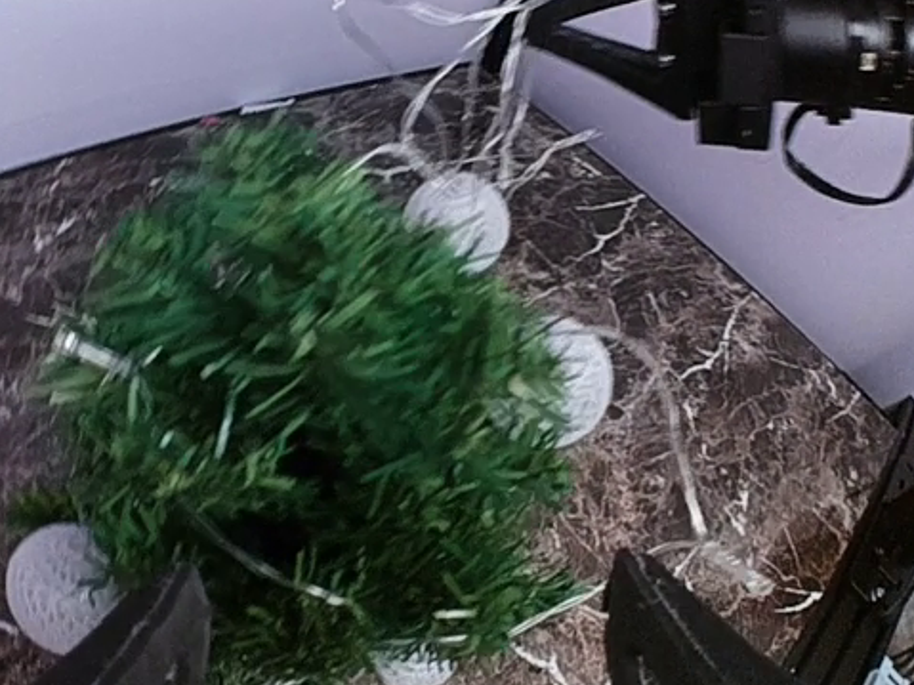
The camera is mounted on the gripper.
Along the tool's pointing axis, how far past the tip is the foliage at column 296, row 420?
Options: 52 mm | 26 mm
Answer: 52 mm
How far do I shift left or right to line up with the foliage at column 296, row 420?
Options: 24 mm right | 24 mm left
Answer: 24 mm left
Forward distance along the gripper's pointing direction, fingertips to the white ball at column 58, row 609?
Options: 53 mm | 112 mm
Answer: 53 mm
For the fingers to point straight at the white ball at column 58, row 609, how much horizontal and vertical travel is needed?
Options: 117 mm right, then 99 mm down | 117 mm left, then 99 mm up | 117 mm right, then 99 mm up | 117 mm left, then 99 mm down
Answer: 117 mm left, then 99 mm down
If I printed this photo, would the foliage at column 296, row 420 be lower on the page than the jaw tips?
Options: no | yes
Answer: no
